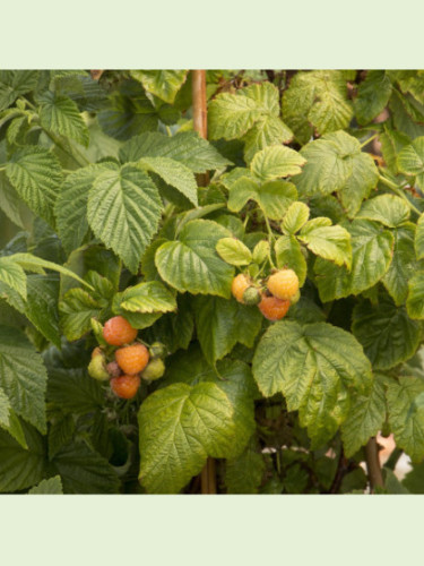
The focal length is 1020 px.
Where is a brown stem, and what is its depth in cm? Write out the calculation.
Position in the image: (200, 113)
Edges: (198, 70), (204, 186)
Apparent span = √((204 − 198)² + (186 − 70)²) = 116 px
True span ≈ 8.1 cm
Distance = focal length × true span / apparent span = 1020 × 8.1 / 116 = 71.2 cm
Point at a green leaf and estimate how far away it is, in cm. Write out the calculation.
Position in the image: (312, 372)
Edges: (269, 328), (348, 410)
Apparent span = √((348 − 269)² + (410 − 328)²) = 114 px
True span ≈ 7.3 cm
Distance = focal length × true span / apparent span = 1020 × 7.3 / 114 = 65.3 cm
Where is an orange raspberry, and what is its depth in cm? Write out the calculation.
Position in the image: (132, 359)
Edges: (118, 363), (148, 353)
Apparent span = √((148 − 118)² + (363 − 353)²) = 32 px
True span ≈ 2.0 cm
Distance = focal length × true span / apparent span = 1020 × 2.0 / 32 = 63.8 cm
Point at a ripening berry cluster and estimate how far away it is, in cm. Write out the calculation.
Position in the image: (126, 359)
Edges: (103, 328), (148, 380)
Apparent span = √((148 − 103)² + (380 − 328)²) = 69 px
True span ≈ 4.4 cm
Distance = focal length × true span / apparent span = 1020 × 4.4 / 69 = 65.0 cm
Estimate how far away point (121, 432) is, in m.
0.761
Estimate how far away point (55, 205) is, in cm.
66.0
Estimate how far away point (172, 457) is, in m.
0.639
